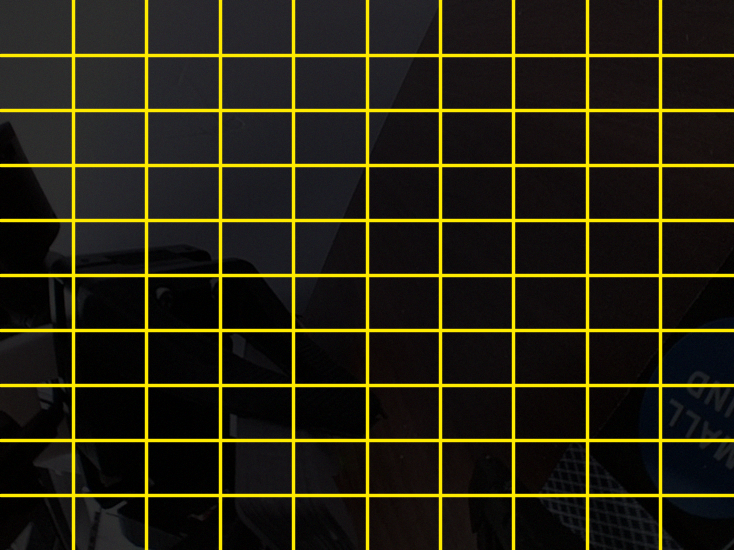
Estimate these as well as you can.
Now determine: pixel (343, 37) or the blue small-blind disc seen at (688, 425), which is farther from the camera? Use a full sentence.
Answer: Between pixel (343, 37) and the blue small-blind disc seen at (688, 425), the one lying at greater depth is pixel (343, 37).
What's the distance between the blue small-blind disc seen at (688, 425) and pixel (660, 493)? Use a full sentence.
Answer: In the real scene, the blue small-blind disc seen at (688, 425) and pixel (660, 493) are separated by 0.8 inches, point to point.
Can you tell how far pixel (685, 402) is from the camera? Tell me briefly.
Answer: The scene depth at pixel (685, 402) is 2.8 inches.
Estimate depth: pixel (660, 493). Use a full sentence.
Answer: From the viewpoint of this photo, pixel (660, 493) is 2.7 inches away.
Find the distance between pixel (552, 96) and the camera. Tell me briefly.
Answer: Pixel (552, 96) lies at roughly 5.9 inches from the camera.
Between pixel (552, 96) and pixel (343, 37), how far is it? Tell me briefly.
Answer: Pixel (343, 37) and pixel (552, 96) sit about 11.1 inches from each other.
